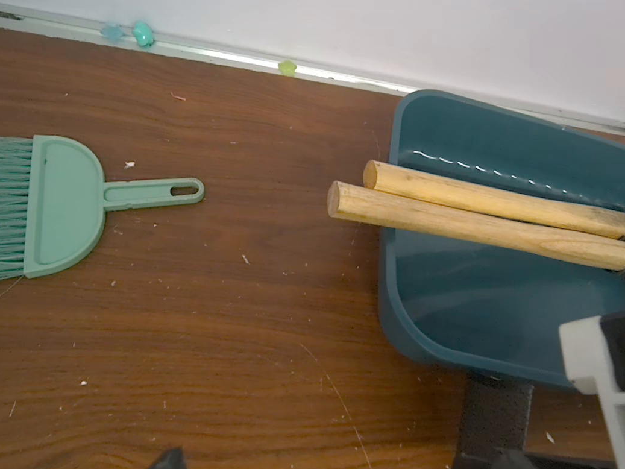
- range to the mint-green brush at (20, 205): 32 centimeters
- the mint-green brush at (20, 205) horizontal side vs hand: left
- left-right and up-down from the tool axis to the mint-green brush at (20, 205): 25 centimeters to the left, 4 centimeters down
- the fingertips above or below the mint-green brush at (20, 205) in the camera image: below
